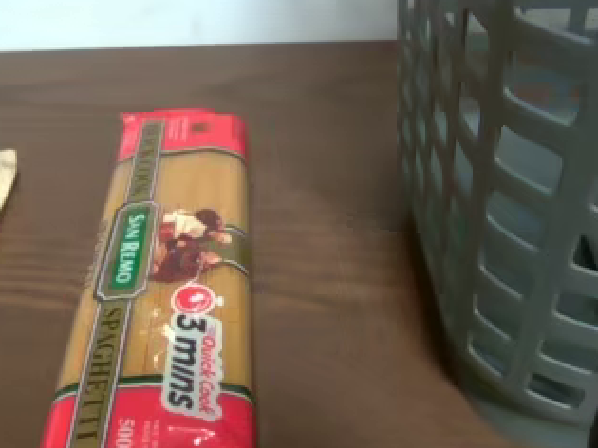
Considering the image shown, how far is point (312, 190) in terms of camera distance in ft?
1.362

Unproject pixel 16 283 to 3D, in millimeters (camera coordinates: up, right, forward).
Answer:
(-35, -163, 337)

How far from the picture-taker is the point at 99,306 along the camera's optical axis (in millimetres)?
288

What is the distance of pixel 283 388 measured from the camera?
29.3 centimetres

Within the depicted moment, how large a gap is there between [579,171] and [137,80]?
43.8 cm

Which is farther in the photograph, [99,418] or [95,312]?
[95,312]

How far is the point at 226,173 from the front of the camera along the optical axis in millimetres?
376

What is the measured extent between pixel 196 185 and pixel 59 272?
0.312ft

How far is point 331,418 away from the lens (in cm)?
28.2

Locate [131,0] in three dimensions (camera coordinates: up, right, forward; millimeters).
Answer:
(213, -159, 567)

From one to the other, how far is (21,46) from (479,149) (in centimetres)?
52.9

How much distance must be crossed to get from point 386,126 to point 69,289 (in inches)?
10.60

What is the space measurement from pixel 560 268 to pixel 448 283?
0.073m

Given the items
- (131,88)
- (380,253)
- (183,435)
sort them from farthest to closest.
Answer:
(131,88), (380,253), (183,435)

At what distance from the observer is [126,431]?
0.761 feet

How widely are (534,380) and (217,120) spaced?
258 mm

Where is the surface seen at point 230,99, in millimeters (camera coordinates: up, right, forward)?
(105, -59, 515)

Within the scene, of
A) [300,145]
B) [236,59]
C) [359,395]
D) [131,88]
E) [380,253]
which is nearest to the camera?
[359,395]

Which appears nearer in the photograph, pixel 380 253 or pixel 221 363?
pixel 221 363

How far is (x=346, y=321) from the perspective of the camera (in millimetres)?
327

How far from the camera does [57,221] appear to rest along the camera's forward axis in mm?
384

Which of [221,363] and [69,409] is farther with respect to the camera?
[221,363]

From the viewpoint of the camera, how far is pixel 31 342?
1.001 feet
